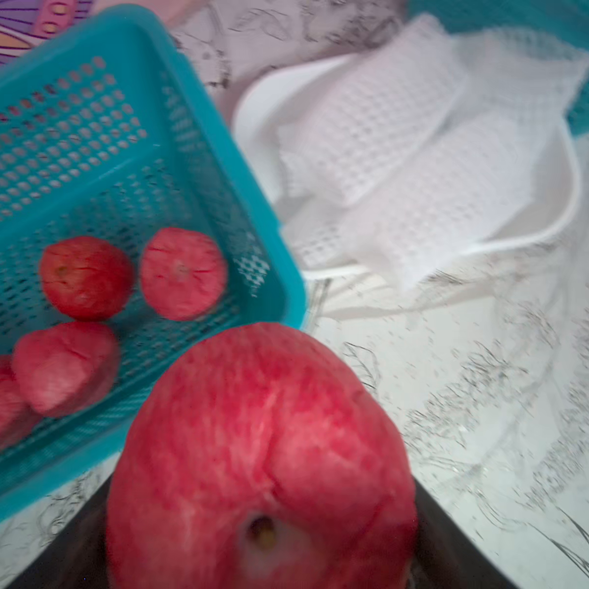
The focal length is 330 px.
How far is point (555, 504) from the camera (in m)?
0.26
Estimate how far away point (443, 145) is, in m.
0.23
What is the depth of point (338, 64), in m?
0.26
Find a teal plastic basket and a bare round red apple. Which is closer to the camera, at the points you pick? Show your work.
Teal plastic basket: pixel (84, 144), depth ≈ 29.6 cm
Bare round red apple: pixel (260, 494), depth ≈ 5.9 cm
Compare the depths: 5.9 < 29.6
Closer to the camera: bare round red apple
